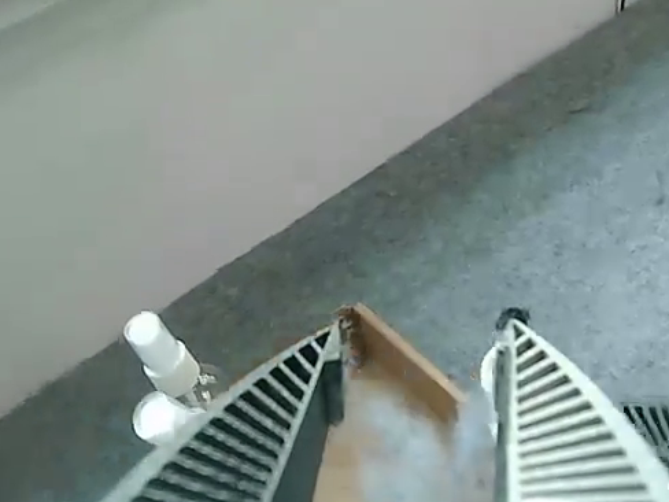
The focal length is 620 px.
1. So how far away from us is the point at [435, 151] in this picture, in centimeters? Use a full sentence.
The camera sees the point at [435, 151] at a depth of 57.2 cm.
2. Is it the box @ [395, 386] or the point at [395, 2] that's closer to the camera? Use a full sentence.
Weighing the box @ [395, 386] against the point at [395, 2] for camera distance, the nearer is the box @ [395, 386].
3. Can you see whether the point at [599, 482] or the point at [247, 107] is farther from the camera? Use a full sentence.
Between the point at [599, 482] and the point at [247, 107], the more distant from the lens is the point at [247, 107].
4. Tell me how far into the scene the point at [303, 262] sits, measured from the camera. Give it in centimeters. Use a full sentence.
In camera coordinates, the point at [303, 262] has a depth of 51.6 cm.
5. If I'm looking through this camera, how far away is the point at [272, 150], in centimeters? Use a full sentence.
The point at [272, 150] is at a depth of 51.8 cm.
